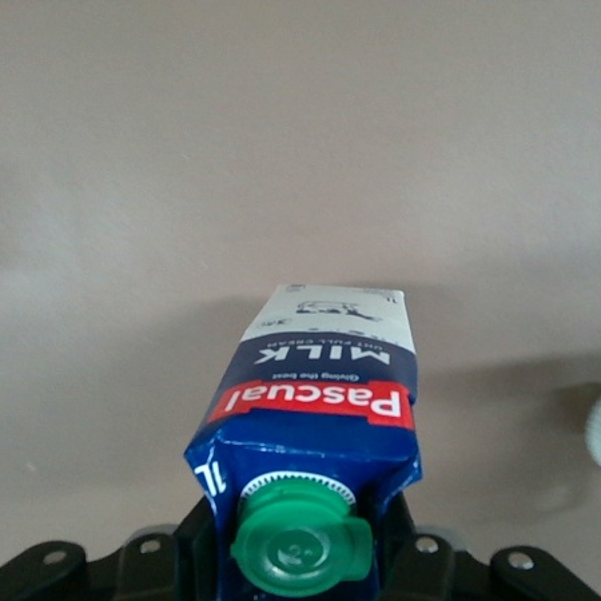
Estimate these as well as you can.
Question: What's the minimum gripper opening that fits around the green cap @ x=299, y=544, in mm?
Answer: 33 millimeters or so.

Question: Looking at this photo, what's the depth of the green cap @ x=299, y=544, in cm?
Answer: I'd say 12.7 centimeters.

